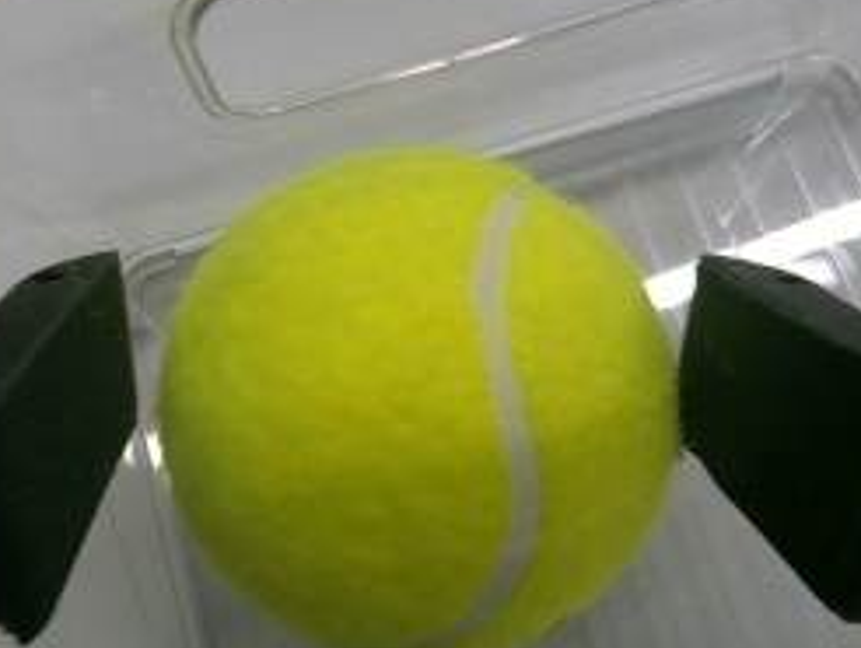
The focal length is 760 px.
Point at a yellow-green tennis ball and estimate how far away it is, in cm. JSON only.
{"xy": [421, 373], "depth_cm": 8.1}
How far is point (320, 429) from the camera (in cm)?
8.2
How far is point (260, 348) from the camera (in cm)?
8.6
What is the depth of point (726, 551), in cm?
12.8
